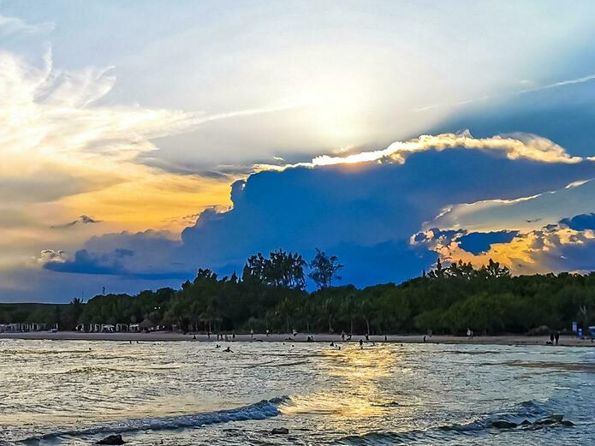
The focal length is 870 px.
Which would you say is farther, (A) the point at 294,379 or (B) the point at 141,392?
(A) the point at 294,379

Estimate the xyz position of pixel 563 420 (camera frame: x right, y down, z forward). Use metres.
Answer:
(9.21, 6.84, 30.13)

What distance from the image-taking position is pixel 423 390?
150 feet

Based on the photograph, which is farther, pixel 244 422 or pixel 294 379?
pixel 294 379

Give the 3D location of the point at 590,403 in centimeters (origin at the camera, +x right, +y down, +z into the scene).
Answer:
(1250, 772, 3714)

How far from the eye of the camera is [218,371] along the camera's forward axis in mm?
67388

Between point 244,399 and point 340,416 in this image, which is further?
point 244,399

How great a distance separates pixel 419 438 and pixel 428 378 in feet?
103

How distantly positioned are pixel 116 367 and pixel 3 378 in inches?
699

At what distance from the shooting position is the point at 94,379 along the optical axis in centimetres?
5682

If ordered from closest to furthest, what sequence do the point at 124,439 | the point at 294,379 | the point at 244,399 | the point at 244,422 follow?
1. the point at 124,439
2. the point at 244,422
3. the point at 244,399
4. the point at 294,379

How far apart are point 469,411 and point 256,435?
11.0 m

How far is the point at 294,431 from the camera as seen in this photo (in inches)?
1097

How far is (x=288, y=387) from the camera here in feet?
161

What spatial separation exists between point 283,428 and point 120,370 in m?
43.6

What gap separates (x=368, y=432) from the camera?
88.3 feet

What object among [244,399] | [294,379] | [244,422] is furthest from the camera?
[294,379]

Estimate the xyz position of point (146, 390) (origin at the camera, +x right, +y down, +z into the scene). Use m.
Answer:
(-8.02, 8.95, 46.64)

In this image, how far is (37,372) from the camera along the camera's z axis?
6567 cm

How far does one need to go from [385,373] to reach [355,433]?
36.5m

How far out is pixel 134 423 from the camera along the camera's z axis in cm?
2999

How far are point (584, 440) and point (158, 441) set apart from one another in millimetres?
12301

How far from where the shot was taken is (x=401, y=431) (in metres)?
27.4
